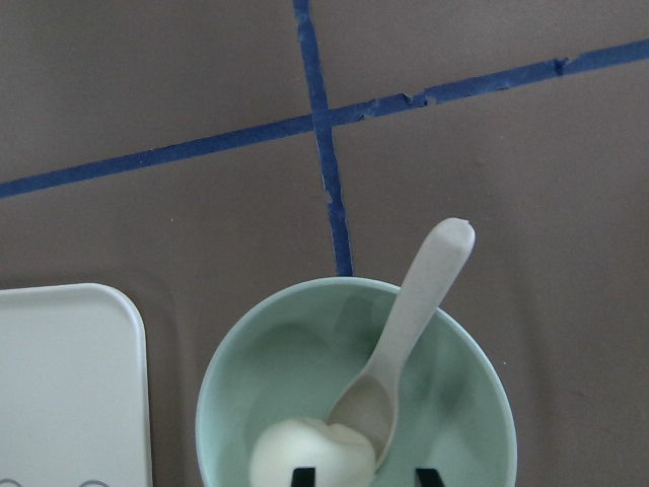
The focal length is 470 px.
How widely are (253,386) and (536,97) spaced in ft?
0.69

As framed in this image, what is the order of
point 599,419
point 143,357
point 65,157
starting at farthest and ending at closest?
point 65,157, point 143,357, point 599,419

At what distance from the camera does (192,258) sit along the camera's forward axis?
0.912 ft

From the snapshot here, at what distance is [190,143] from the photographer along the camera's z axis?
0.28 metres

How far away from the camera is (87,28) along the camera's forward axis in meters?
0.30

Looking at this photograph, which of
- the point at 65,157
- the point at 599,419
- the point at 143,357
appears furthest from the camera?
the point at 65,157

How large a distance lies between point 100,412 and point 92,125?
0.18 m

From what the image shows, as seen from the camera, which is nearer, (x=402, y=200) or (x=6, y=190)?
(x=402, y=200)

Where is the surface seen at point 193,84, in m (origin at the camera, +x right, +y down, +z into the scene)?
(-0.080, -0.095, 0.284)

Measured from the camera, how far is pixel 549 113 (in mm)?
243

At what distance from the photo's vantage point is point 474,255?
0.25 m

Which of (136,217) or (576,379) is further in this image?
(136,217)

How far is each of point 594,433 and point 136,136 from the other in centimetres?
30.3

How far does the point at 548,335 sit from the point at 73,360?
10.76 inches

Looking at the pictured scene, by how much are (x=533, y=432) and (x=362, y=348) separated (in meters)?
0.10

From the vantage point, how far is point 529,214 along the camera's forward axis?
243mm

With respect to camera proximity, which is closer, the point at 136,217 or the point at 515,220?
the point at 515,220

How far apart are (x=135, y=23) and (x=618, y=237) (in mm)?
304

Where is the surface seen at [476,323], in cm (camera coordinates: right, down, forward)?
(7.9, 4.2, 24.5)

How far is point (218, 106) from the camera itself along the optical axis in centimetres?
28.0

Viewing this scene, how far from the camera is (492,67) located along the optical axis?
250 millimetres

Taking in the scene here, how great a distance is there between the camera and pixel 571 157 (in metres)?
0.24

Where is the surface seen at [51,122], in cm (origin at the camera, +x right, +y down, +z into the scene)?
(-17.8, -7.8, 30.3)
